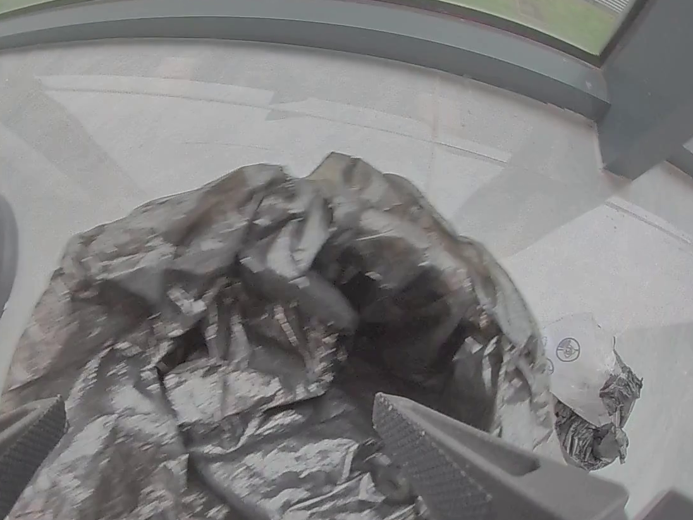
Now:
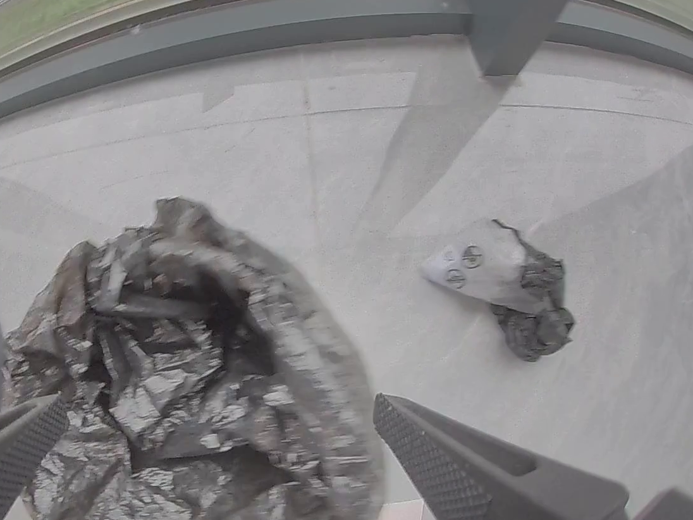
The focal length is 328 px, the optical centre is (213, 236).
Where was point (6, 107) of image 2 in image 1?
[98, 30]
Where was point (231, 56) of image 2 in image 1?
[363, 54]
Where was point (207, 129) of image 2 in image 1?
[320, 119]
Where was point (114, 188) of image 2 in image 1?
[195, 148]
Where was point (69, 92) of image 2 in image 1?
[172, 35]
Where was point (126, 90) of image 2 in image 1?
[237, 51]
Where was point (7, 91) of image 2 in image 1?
[105, 14]
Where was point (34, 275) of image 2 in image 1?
[72, 213]
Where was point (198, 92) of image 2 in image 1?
[319, 78]
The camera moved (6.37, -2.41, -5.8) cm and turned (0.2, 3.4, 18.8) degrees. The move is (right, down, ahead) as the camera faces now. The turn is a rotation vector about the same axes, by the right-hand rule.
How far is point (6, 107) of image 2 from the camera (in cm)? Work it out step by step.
In image 1: (98, 30)
Lens distortion: too large to triangulate
Estimated depth ≈ 57.1 cm
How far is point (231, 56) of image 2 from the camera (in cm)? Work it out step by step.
In image 1: (363, 54)
Lens distortion: too large to triangulate
Estimated depth ≈ 45.2 cm
